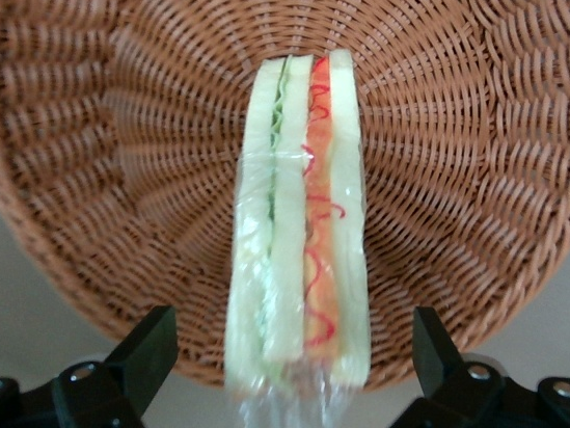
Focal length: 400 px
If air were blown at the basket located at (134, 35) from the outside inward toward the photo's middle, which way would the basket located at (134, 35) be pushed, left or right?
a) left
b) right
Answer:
b) right
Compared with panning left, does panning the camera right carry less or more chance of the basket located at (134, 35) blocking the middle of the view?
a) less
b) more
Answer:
a) less
